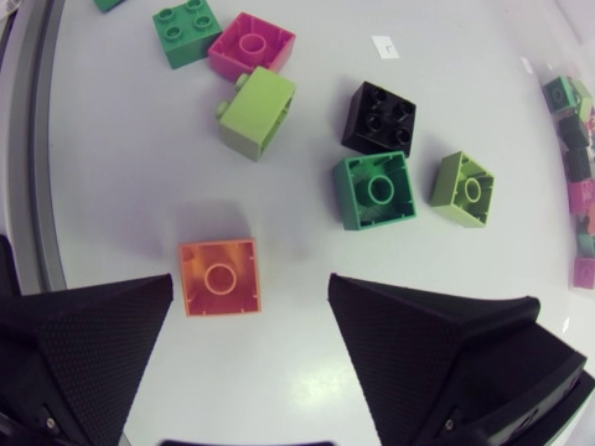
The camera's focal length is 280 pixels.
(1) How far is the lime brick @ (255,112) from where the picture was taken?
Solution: I'd estimate 104 mm.
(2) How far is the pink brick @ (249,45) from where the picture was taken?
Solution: I'd estimate 118 mm.
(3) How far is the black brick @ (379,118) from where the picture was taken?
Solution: I'd estimate 124 mm.
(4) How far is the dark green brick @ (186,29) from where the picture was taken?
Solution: I'd estimate 111 mm.
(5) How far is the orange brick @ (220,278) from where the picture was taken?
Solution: I'd estimate 114 mm.
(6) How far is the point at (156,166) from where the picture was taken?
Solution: I'd estimate 126 mm.
